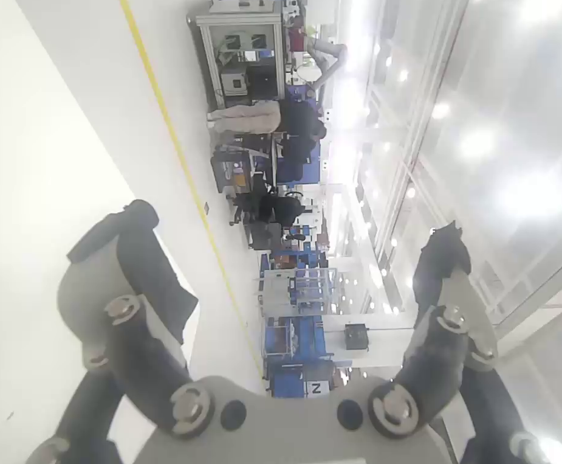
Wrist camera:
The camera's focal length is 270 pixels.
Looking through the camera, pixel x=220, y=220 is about 3.45 metres away.
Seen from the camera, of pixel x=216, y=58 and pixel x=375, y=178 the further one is pixel x=375, y=178.
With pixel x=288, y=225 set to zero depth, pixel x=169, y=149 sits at -2.39 metres.
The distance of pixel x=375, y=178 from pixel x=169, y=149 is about 5.30 metres.
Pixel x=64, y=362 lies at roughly 0.42 metres from the camera.
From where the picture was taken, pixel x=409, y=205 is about 6.02 metres away.
